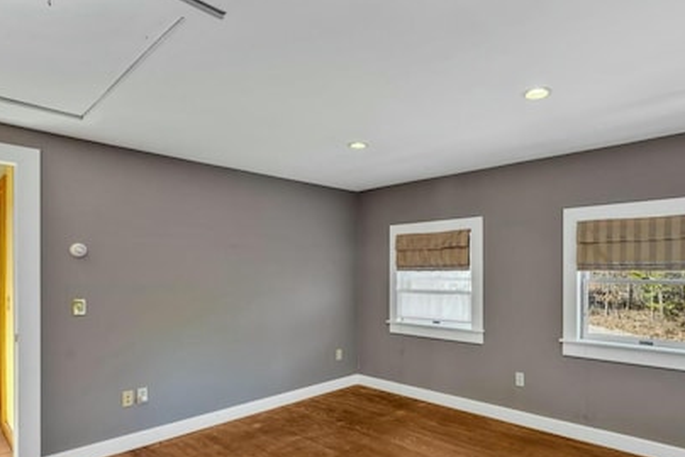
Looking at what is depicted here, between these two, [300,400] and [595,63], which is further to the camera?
[300,400]

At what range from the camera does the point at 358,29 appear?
1.89 metres

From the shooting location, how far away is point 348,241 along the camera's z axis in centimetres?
546

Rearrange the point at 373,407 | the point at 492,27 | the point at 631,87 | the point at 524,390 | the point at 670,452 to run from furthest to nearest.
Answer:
the point at 373,407 → the point at 524,390 → the point at 670,452 → the point at 631,87 → the point at 492,27

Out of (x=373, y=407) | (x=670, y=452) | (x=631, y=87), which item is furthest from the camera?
(x=373, y=407)

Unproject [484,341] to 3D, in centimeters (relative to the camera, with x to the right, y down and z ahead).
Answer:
(143, 113, 410)

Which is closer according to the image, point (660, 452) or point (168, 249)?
point (660, 452)

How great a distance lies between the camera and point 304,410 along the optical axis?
439 centimetres

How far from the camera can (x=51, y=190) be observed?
136 inches

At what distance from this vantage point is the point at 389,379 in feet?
16.3

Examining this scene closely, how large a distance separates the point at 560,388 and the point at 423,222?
218 centimetres

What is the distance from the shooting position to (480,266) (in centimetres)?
420

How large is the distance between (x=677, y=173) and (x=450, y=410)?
2.93 m

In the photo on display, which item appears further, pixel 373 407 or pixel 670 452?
pixel 373 407

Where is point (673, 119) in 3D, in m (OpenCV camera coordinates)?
(2.23, -0.73, 2.76)

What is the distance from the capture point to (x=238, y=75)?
239cm

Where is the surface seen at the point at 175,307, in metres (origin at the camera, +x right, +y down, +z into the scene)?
(-1.44, 0.72, 3.98)

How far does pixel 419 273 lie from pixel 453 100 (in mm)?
2600

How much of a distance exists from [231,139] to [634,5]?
273 centimetres

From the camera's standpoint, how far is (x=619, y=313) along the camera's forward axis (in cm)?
327

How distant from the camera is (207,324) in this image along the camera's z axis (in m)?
4.17

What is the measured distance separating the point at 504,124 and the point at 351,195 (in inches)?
109

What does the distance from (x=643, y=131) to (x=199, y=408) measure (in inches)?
170
